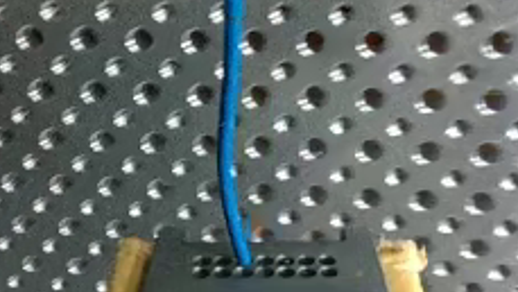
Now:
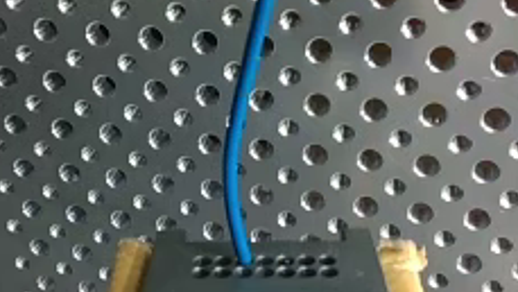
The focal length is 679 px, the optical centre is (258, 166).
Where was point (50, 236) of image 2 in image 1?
out of view
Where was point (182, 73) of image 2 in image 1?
[120, 72]
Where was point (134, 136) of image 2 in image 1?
[79, 140]
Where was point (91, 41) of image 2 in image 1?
[24, 46]
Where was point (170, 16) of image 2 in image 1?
[105, 16]
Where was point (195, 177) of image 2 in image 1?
[142, 178]
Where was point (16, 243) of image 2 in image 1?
out of view
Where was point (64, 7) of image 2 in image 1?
out of view
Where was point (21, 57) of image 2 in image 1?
out of view
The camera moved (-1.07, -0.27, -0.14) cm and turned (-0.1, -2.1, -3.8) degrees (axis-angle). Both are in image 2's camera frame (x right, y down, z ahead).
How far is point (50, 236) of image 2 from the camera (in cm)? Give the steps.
In image 1: out of view, so can't triangulate
Estimated depth ≈ 29.7 cm
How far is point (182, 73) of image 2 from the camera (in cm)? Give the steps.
In image 1: (120, 72)
Lens distortion: small
Without the rotation = (120, 72) rotated by (0.1, 2.1, 3.8) degrees = (152, 63)
Disparity in x = 152 − 182 = -30 px
Pixels from centre = 152 − 258 = -106 px
Depth = (focal length × move right − pixels from centre × move ahead) ÷ disparity = (679 × (-1.07) − (-106) × (-0.14)) ÷ (-30) = (-726.53 − 14.84) ÷ (-30) = -741.37 ÷ (-30) = 24.7 cm
